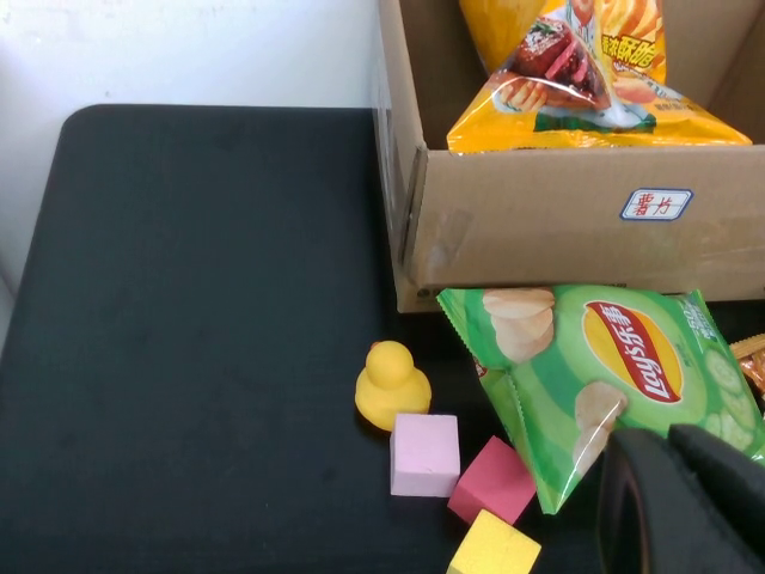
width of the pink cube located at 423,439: 0.038 m
